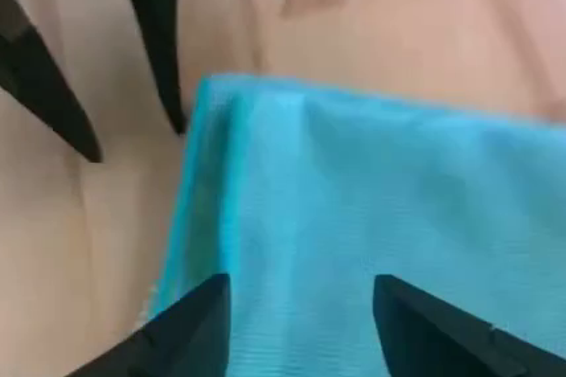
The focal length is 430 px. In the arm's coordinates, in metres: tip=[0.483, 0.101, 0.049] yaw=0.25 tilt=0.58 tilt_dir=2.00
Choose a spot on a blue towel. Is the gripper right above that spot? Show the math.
Blue towel: at (529, 216)
Where the gripper would land: (318, 301)
Error right in the image ~ 0.079 m
Error up in the image ~ 0.031 m
Image right, in the arm's axes = (cos(yaw), sin(yaw)) = (cos(0.25), sin(0.25)) = (0.969, 0.247)
Image up, in the arm's axes = (-sin(yaw), cos(yaw)) = (-0.247, 0.969)
Move = error right * image right + error up * image up = 0.079 * (0.969, 0.247) + 0.031 * (-0.247, 0.969) = (0.069, 0.050) m
Target = tip + move = (0.483, 0.101) + (0.069, 0.050) = (0.552, 0.151) m
Length of the move = sqrt(0.069**2 + 0.050**2) = 0.085 m
Lined up (within 0.02 m)? 0.085 >= 0.02, so no
